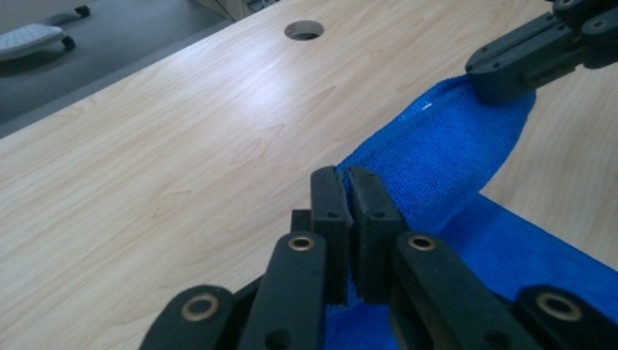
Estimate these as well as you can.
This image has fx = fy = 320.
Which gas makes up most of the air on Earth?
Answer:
Nitrogen
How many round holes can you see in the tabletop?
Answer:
Just one
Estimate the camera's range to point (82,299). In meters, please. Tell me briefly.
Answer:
Point (82,299) sits about 0.199 metres away.
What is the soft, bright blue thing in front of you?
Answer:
It is a blue cloth, like a small towel.
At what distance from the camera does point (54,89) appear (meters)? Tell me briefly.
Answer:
It's about 1.312 metres away.
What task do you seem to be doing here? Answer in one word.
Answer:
Folding
